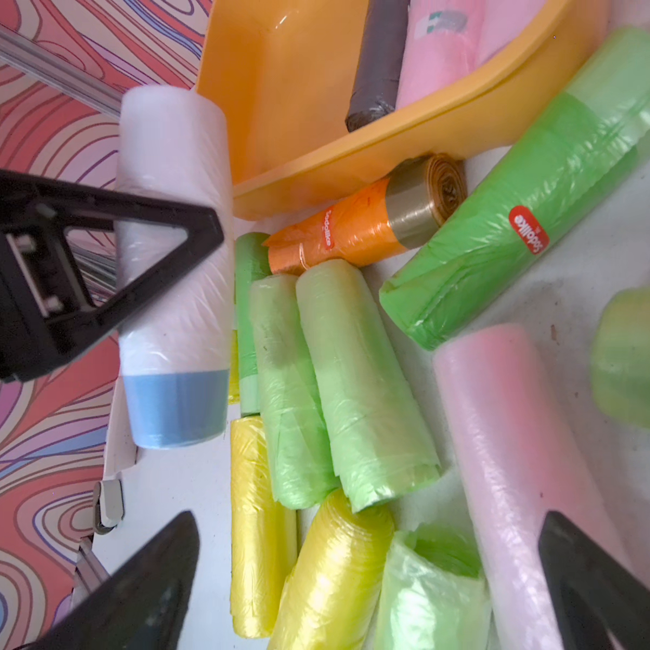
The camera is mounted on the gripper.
- If a horizontal line sweeps up the photo from its bottom edge, which would it touch first, the green roll at [629, 100] or the pink plastic roll at [521, 463]?
- The pink plastic roll
- If the arm slides the pink plastic roll at [521, 463] to the right in the image, does that move it toward or away from the green roll at [629, 100]?
- Toward
- If the gripper swept sideways toward the pink plastic roll at [521, 463], which of its sides, right or left, would the gripper reach last, as seen from the camera?
- Right
- The green roll at [629, 100] lands on which side, left or right, if the image is flipped side-to-side?
- Left
